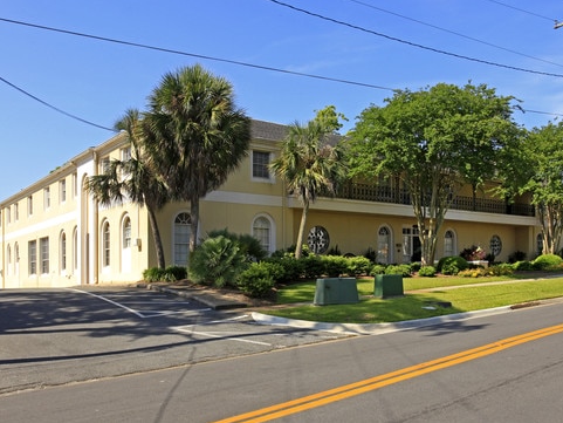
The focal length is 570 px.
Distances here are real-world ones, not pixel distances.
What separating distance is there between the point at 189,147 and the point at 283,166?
18.3ft

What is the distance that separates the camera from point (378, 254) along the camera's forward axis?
34.1 meters

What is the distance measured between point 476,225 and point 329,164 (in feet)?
64.3

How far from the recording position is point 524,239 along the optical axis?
44577 mm

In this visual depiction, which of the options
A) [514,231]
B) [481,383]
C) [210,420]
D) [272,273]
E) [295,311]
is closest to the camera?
[210,420]

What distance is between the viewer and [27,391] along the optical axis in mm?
7906

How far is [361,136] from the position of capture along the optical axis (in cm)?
2688

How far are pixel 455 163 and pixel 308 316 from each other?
13.5 metres

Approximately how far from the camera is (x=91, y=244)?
3085cm

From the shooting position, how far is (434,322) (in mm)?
14768

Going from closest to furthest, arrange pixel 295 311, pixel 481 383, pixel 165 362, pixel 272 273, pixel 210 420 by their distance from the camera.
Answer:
pixel 210 420 → pixel 481 383 → pixel 165 362 → pixel 295 311 → pixel 272 273

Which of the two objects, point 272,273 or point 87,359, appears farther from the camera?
point 272,273

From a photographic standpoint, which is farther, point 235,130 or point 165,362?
point 235,130

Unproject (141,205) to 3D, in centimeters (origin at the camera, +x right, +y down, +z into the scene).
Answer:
(-587, -25, 2393)

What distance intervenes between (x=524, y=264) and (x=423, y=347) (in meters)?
26.2

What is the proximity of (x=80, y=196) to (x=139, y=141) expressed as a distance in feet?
38.8

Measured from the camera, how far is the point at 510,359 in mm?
8847

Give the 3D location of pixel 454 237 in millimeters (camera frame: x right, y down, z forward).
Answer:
(11911, 1769, 38735)

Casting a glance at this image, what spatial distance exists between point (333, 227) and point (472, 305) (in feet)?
47.4

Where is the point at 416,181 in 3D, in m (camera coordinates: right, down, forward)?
(6.96, -1.57, 29.19)

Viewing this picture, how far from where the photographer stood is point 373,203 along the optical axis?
31.7 m

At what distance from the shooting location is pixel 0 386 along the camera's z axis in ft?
27.0

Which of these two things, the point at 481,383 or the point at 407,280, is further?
the point at 407,280
